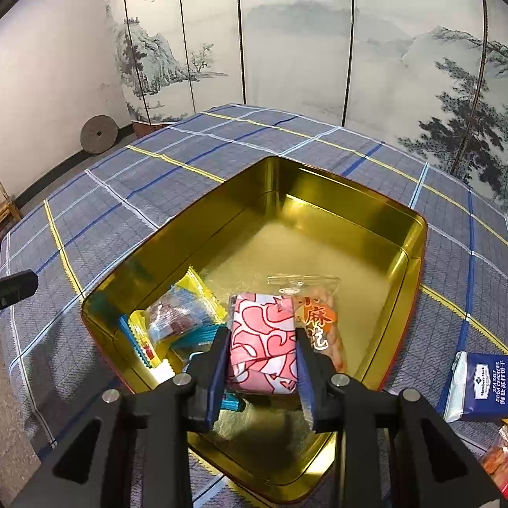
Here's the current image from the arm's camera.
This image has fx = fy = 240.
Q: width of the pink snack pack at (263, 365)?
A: 2.9 cm
